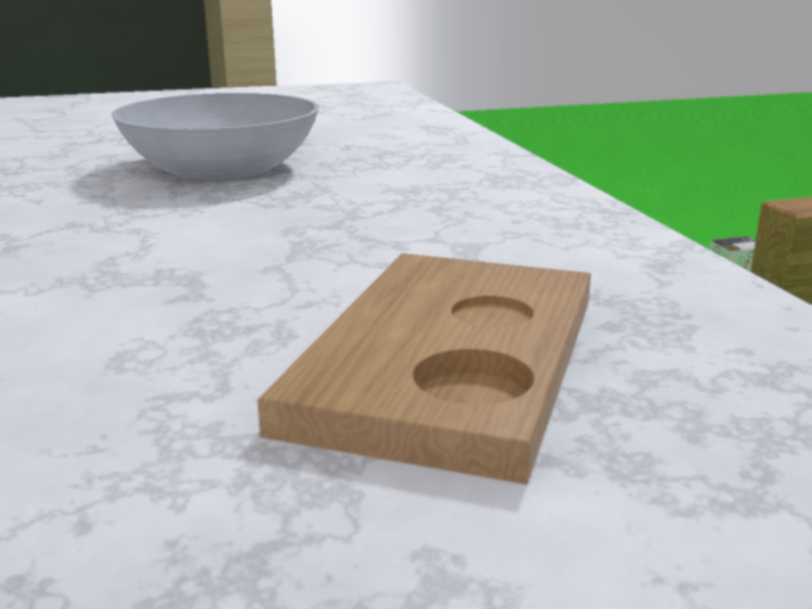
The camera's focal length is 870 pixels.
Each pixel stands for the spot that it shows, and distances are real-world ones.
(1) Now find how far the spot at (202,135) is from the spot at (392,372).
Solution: 28.6 cm
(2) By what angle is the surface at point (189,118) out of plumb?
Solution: 32°
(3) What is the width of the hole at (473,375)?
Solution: 3.9 cm
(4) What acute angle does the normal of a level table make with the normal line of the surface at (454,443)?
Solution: 90°
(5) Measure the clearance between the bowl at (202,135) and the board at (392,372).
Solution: 17.7 cm
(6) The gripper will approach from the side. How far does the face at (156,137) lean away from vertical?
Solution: 22°
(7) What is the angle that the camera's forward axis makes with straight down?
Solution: 67°
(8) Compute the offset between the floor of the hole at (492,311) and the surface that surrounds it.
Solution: 0.4 cm
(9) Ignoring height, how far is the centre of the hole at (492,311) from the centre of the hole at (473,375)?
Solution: 5.3 cm
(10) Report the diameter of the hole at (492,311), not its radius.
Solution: 3.1 cm
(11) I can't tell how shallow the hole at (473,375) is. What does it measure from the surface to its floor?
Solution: 0.9 cm
